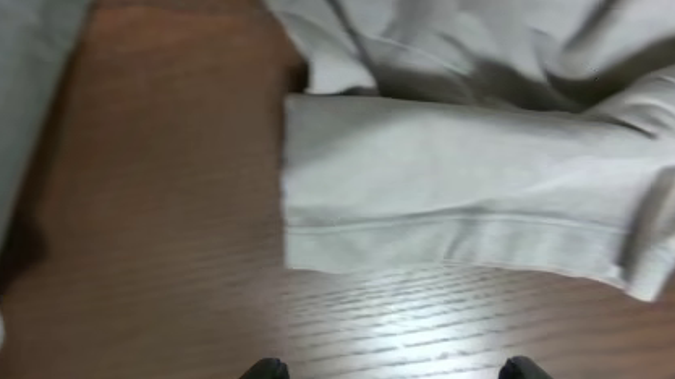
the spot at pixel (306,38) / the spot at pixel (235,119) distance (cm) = 4.1
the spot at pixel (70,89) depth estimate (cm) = 20.4
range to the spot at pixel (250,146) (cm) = 20.8
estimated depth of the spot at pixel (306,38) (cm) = 19.6
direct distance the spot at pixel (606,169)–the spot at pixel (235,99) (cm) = 15.0
